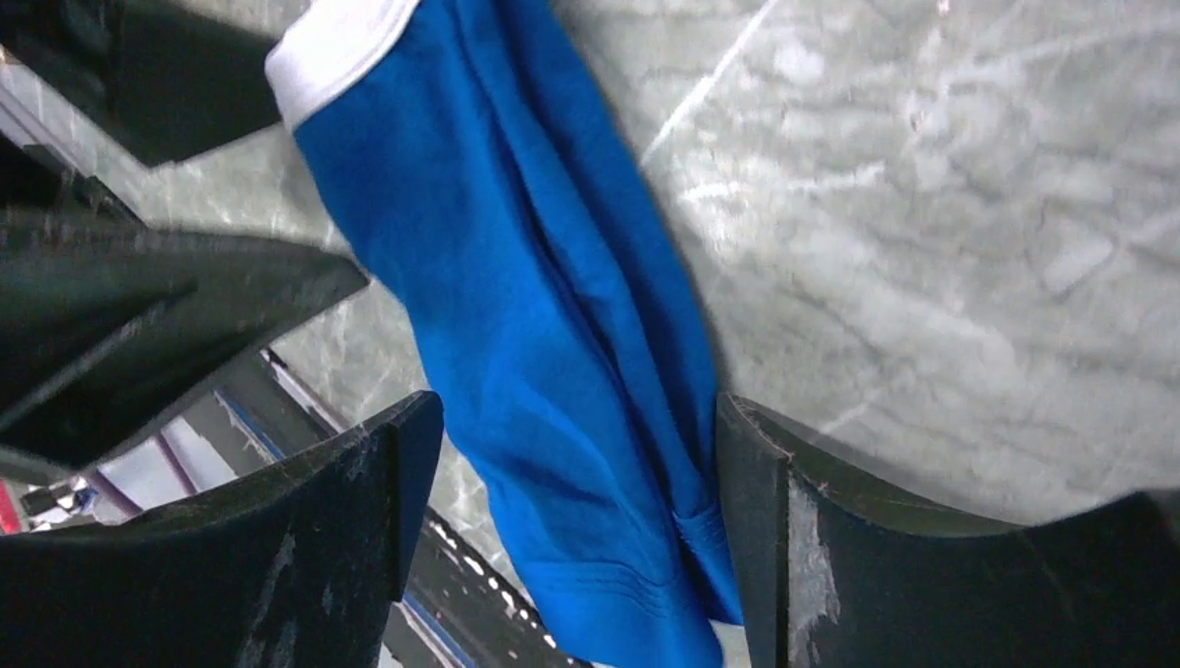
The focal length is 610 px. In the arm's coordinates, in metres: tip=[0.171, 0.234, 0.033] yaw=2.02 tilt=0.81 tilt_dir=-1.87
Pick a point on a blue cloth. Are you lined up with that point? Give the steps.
Blue cloth: pixel (484, 195)
Spot straight below the gripper: (577, 406)
Gap right in the picture ≈ -0.026 m
Gap up in the picture ≈ 0.049 m
Picture right, in the arm's axes = (cos(yaw), sin(yaw)) = (cos(2.02), sin(2.02)) = (-0.434, 0.901)
Picture up, in the arm's axes = (-sin(yaw), cos(yaw)) = (-0.901, -0.434)
Move = gap right × picture right + gap up × picture up = -0.026 × (-0.434, 0.901) + 0.049 × (-0.901, -0.434) = (-0.033, -0.045) m
Target = tip + move = (0.171, 0.234) + (-0.033, -0.045) = (0.138, 0.189) m
Length of the move = √((-0.033)² + (-0.045)²) = 0.056 m
Lined up (within 0.02 m)? 0.056 ≥ 0.02, so no
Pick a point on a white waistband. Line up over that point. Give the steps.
White waistband: pixel (345, 31)
Spot straight below the gripper: (577, 406)
Gap right in the picture ≈ -0.060 m
Gap up in the picture ≈ 0.087 m
Picture right, in the arm's axes = (cos(yaw), sin(yaw)) = (cos(2.02), sin(2.02)) = (-0.434, 0.901)
Picture up, in the arm's axes = (-sin(yaw), cos(yaw)) = (-0.901, -0.434)
Move = gap right × picture right + gap up × picture up = -0.060 × (-0.434, 0.901) + 0.087 × (-0.901, -0.434) = (-0.052, -0.092) m
Target = tip + move = (0.171, 0.234) + (-0.052, -0.092) = (0.119, 0.142) m
Length of the move = √((-0.052)² + (-0.092)²) = 0.106 m
Lined up before the move (within 0.02 m)? 0.106 ≥ 0.02, so no
